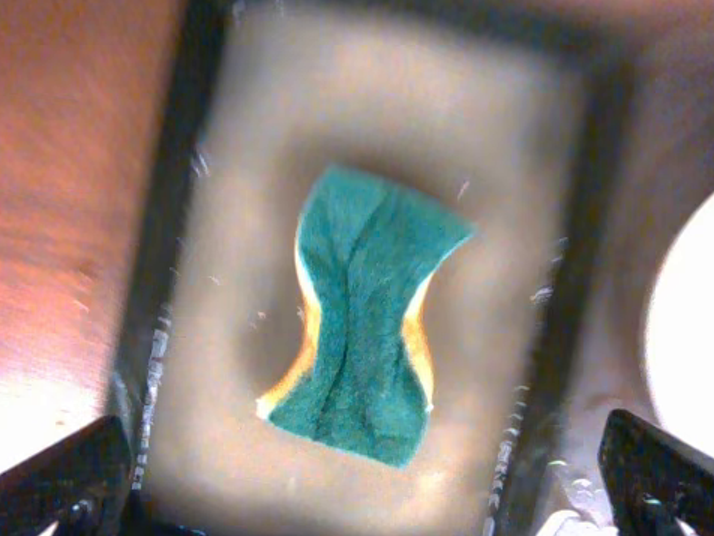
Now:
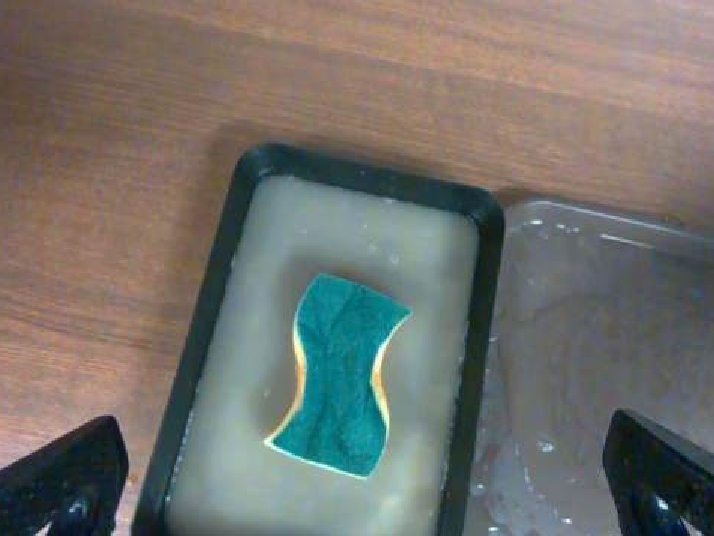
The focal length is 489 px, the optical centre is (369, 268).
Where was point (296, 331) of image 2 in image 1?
[298, 255]
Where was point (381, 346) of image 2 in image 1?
[423, 282]
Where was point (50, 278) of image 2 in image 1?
out of view
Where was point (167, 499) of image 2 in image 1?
[139, 469]
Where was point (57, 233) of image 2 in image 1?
out of view
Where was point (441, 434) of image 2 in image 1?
[508, 396]
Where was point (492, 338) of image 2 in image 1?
[594, 259]
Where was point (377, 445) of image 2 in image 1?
[415, 424]
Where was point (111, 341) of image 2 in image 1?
[46, 263]
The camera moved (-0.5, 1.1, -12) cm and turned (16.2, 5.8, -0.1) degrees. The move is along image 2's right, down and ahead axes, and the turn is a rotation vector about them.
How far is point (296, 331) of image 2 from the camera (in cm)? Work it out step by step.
Same point in image 1: (298, 255)
Lens distortion: small
With the camera's turn undone = (298, 255) rotated by (-16.2, -5.8, 0.1) degrees = (243, 397)
Disparity in y = 397 - 331 = 66 px
Pixels from centre = 397 - 268 = 129 px
Depth = (focal length * move down - pixels from centre * move ahead) / disparity = (489 * 1.1 - 129 * (-12)) / 66 = (537.9 - (-1548)) / 66 = 2085.9 / 66 = 31.6 cm
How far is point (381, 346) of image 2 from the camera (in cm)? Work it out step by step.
Same point in image 1: (423, 282)
Lens distortion: small
With the camera's turn undone = (423, 282) rotated by (-16.2, -5.8, 0.1) degrees = (374, 425)
Disparity in y = 425 - 346 = 79 px
Pixels from centre = 425 - 268 = 157 px
Depth = (focal length * move down - pixels from centre * move ahead) / disparity = (489 * 1.1 - 157 * (-12)) / 79 = (537.9 - (-1884)) / 79 = 2421.9 / 79 = 30.7 cm
